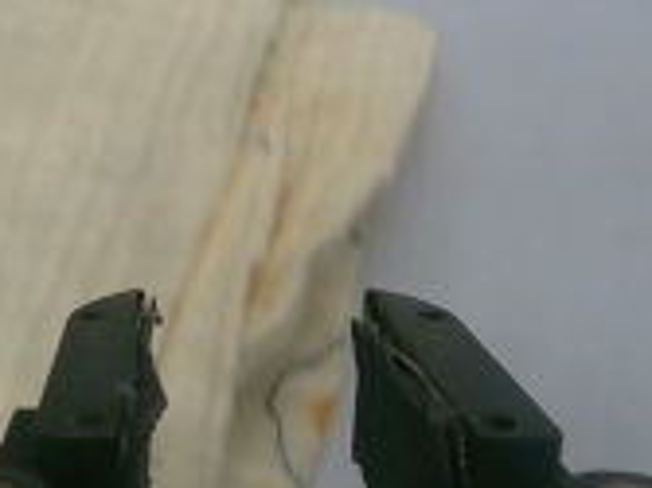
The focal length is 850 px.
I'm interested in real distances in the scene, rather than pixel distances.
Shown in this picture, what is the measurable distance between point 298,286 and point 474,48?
0.085 meters

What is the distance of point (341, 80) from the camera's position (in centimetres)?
19.3

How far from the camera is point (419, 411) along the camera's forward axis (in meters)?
0.084

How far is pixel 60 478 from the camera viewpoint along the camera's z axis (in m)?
0.071

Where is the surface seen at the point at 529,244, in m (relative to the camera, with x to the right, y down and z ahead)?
(0.041, 0.000, 0.185)

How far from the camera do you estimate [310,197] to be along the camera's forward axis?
6.90 inches

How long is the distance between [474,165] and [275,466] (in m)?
0.083

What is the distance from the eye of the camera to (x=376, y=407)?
95 mm

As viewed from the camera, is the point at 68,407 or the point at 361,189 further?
the point at 361,189

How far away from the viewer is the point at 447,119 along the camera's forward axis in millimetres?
203

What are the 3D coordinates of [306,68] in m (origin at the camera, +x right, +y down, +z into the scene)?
(-0.005, -0.039, 0.193)

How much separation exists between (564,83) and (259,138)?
0.075 meters

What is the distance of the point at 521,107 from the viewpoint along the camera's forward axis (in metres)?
0.205

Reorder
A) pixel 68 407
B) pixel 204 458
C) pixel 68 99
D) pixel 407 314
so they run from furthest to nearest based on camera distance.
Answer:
pixel 68 99, pixel 204 458, pixel 407 314, pixel 68 407

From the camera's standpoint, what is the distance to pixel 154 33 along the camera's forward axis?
0.191 m

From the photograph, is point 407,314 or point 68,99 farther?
point 68,99

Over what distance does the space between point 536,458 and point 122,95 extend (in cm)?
13.3

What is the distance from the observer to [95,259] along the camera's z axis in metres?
0.163

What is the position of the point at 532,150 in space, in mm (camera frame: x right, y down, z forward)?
(44, -20, 199)

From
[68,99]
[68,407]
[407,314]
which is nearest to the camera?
[68,407]

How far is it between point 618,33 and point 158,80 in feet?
0.361

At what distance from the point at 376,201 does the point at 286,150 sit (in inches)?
0.92

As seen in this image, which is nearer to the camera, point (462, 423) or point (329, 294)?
point (462, 423)
